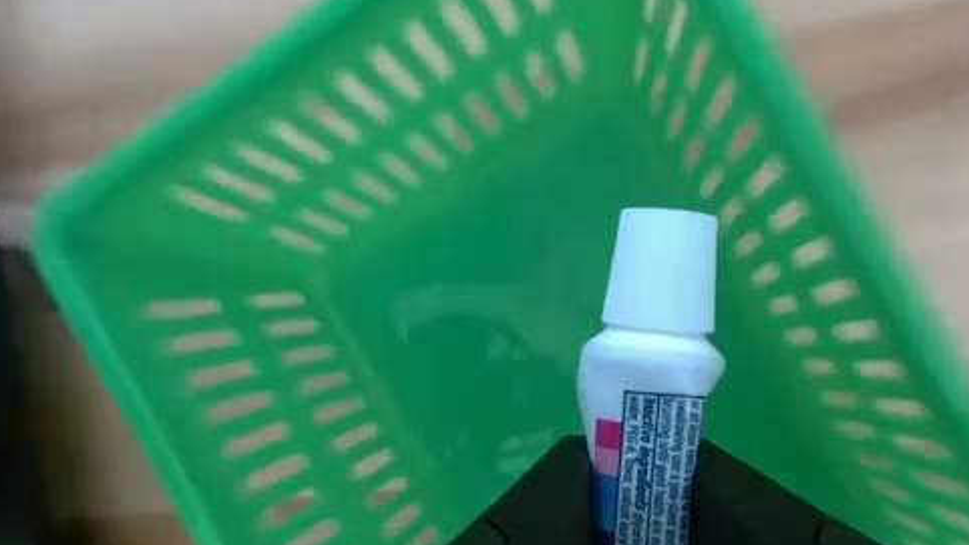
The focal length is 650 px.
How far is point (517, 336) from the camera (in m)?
0.152
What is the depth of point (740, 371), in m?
0.145
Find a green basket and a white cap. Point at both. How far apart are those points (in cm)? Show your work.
Green basket: pixel (326, 254), depth ≈ 15.3 cm
White cap: pixel (666, 240), depth ≈ 9.5 cm
Gap in the image plane ≈ 7.2 cm
Depth gap = 15.3 - 9.5 = 5.8 cm
Total distance = sqrt(gap in the image plane^2 + depth gap^2) = sqrt(7.2^2 + 5.8^2) = 9.2 cm
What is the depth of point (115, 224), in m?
0.115
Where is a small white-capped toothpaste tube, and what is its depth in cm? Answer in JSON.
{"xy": [648, 362], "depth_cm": 9.4}
